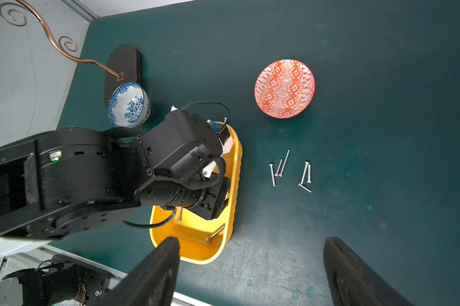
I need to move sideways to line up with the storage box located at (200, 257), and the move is 8.9 centimeters left.
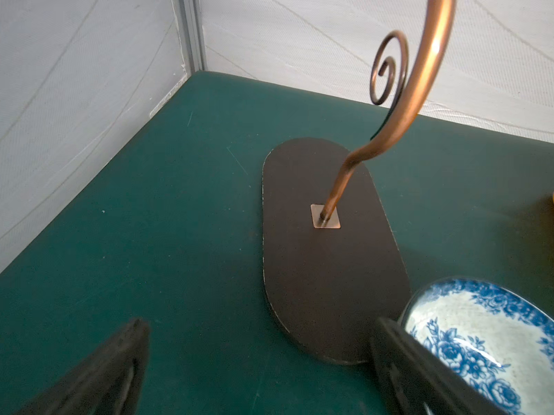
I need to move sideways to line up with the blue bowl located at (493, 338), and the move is 15.3 centimeters right.
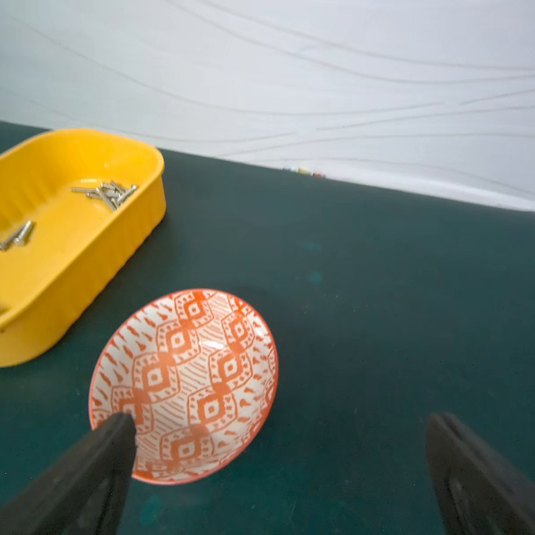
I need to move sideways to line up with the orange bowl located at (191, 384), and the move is 6.6 centimeters left.
